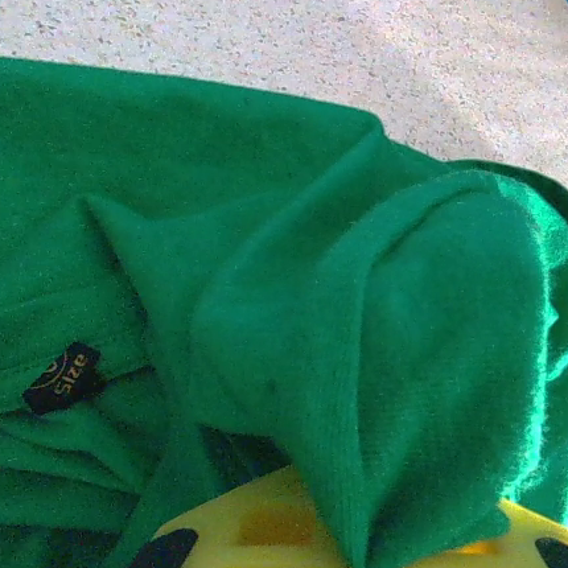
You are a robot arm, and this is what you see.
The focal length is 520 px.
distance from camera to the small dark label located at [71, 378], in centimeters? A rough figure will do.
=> Roughly 13 centimeters.
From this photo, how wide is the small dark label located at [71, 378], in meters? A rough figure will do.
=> Roughly 0.01 meters.
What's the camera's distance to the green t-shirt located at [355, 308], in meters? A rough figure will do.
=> Roughly 0.07 meters.
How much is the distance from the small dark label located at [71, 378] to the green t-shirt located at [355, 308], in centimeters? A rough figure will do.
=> Roughly 9 centimeters.
